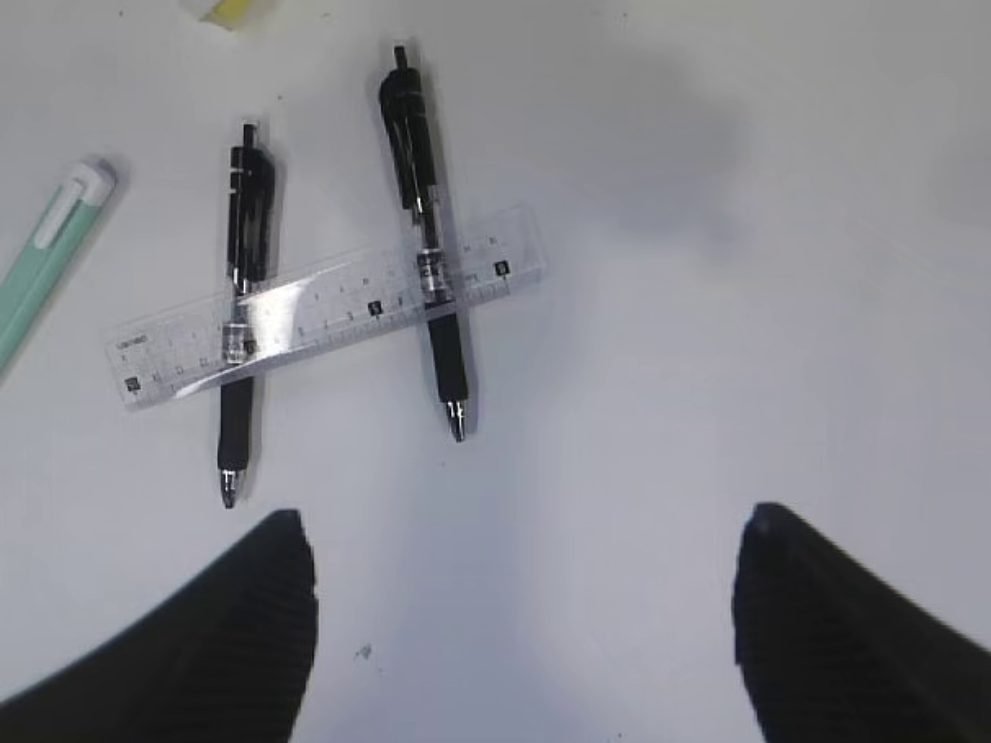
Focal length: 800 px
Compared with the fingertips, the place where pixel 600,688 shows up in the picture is lower.
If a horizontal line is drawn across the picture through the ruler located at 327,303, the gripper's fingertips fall below it.
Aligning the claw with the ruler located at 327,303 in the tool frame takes 6.9cm left and 3.2cm down.
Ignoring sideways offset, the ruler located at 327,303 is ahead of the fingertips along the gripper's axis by 18.7cm.
